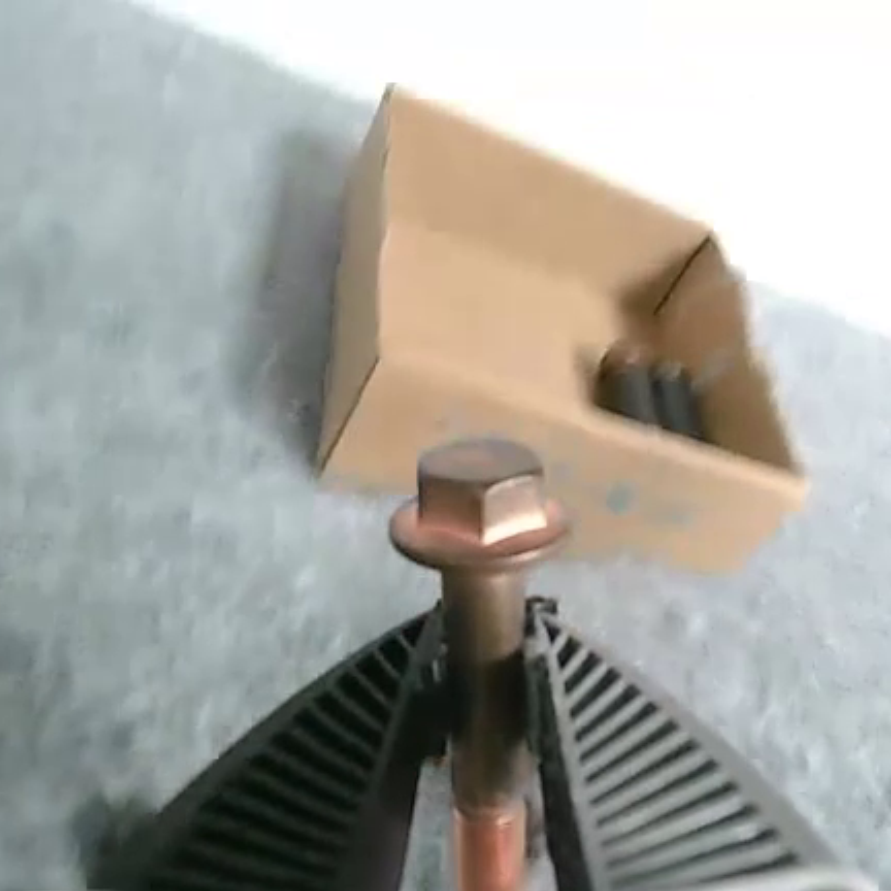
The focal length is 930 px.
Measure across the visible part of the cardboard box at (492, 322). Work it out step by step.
Actual size ≈ 16.1 cm
Edge pixels: (337, 276), (773, 407)
Size in the image = √((773 - 337)² + (407 - 276)²) = 455 px
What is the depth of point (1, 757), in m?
0.196
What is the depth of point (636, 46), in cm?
41.6
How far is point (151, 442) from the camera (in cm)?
26.3
